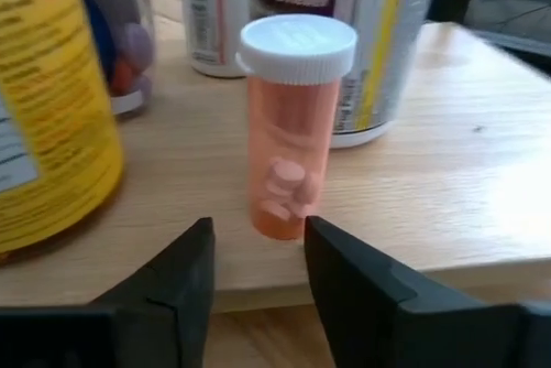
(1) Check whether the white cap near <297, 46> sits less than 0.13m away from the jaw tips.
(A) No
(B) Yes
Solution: B
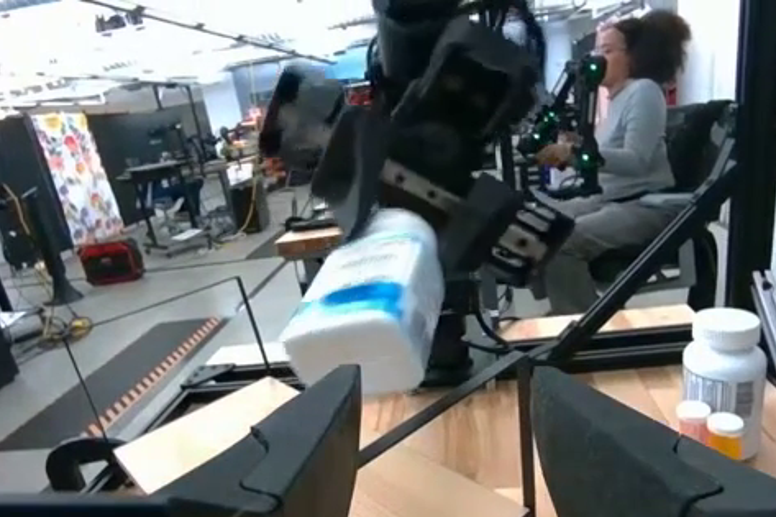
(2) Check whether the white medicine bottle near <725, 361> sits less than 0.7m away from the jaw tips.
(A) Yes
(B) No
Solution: A
